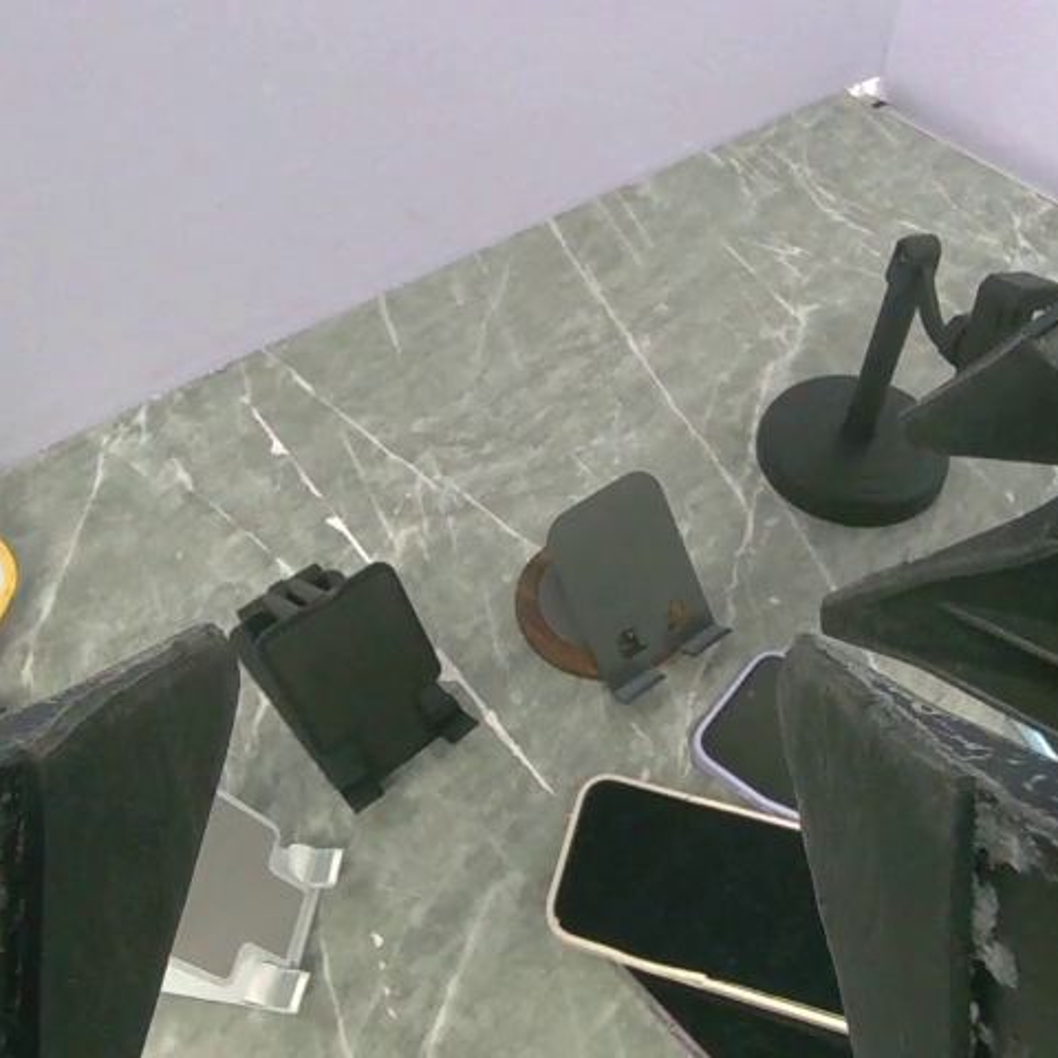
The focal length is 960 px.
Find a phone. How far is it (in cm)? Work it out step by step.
Location: (684, 898)
Opposite edges: (690, 985), (741, 810)
Size in the image = sqrt((741 - 690)^2 + (985 - 810)^2) = 182 px
Physical size ≈ 7.5 cm
Depth = focal length * physical size / size in the image = 960 * 7.5 / 182 = 39.6 cm
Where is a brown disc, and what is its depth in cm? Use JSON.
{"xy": [567, 655], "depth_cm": 48.8}
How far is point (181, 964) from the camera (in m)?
0.349
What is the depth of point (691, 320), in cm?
65.7
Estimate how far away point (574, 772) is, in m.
0.457
